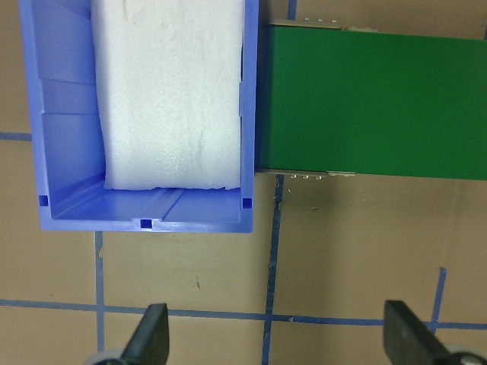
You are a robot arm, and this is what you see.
What's the along-axis gap between the gripper tips and the blue bin at (74, 203)? Use inches. A rough figure will do.
8
Would the gripper have to move left or right to meet the blue bin at (74, 203)?
left
